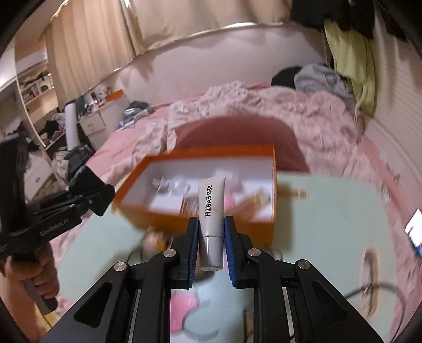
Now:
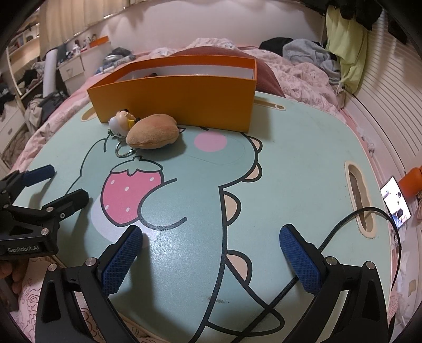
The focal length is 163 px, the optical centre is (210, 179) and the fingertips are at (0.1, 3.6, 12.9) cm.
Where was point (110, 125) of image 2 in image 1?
[144, 246]
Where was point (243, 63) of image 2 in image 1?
[260, 155]
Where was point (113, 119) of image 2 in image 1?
[146, 242]
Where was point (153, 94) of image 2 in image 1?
[177, 224]
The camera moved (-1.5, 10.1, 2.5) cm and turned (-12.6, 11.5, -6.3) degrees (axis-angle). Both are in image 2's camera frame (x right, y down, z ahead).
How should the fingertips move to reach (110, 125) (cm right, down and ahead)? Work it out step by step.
In image 1: (144, 246)
Lens distortion: too large to triangulate
Depth by eye ≈ 15.9 cm
Right of the camera ≈ -11.9 cm
Down from the camera ≈ -6.4 cm
From the fingertips = (right, down, depth) − fingertips = (-11.9, -6.4, 15.9) − (0.1, 3.6, 12.9) = (-12.0, -10.0, 3.0) cm
Would closing now pinch that exact spot? no
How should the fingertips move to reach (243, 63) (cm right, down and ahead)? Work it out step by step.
In image 1: (260, 155)
Lens distortion: too large to triangulate
Depth by eye ≈ 20.7 cm
Right of the camera ≈ 5.2 cm
Down from the camera ≈ -18.5 cm
From the fingertips = (right, down, depth) − fingertips = (5.2, -18.5, 20.7) − (0.1, 3.6, 12.9) = (5.1, -22.1, 7.8) cm
Would closing now pinch that exact spot? no
